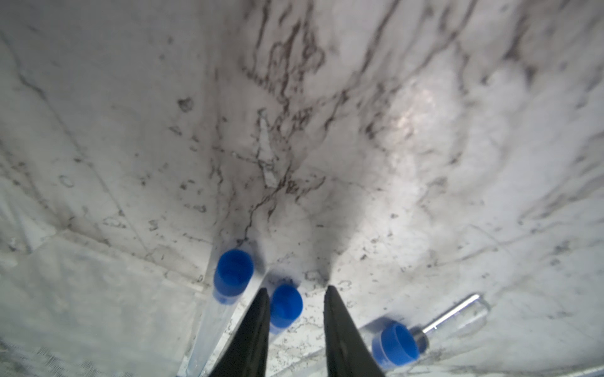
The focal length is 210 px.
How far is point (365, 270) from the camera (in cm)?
9.2
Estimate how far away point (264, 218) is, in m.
0.082
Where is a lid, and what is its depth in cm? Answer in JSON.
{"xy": [399, 344], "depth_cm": 10.2}
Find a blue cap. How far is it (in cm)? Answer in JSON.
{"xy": [286, 301], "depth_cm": 9.9}
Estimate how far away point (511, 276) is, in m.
0.084
